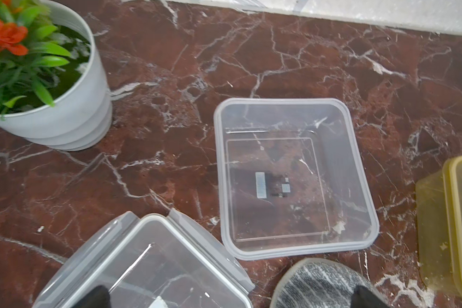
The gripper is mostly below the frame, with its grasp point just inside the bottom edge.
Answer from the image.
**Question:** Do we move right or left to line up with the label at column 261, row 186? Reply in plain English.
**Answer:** The side of the gripper that the label at column 261, row 186 is on is the right.

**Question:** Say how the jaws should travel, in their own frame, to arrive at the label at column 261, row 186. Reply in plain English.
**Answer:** The TCP reaches the label at column 261, row 186 after a tool-frame translation of 4.0 cm to the right, 8.6 cm down and 22.1 cm forward.

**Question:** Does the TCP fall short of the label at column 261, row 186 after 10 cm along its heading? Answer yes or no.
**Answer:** Yes.

